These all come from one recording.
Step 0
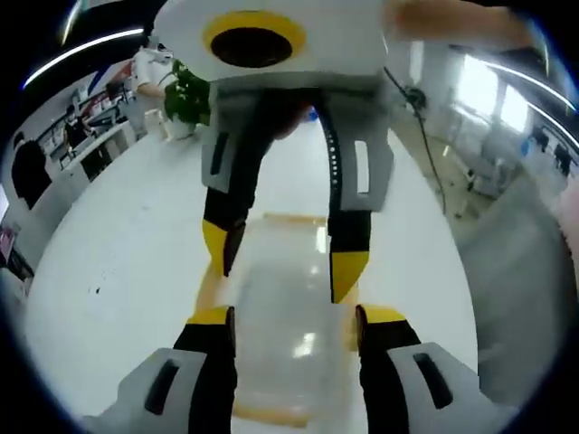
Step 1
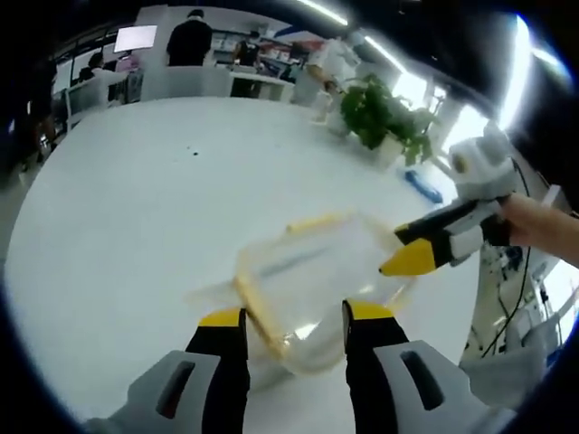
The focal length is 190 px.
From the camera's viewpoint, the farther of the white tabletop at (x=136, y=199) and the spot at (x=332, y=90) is the spot at (x=332, y=90).
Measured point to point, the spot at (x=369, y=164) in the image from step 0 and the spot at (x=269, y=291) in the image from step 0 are 0.183 metres apart.
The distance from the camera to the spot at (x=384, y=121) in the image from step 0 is 0.071 metres.
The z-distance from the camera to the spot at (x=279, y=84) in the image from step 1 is 2.608 metres.
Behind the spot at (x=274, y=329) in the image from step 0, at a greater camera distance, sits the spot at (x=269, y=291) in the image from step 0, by 0.032 metres.
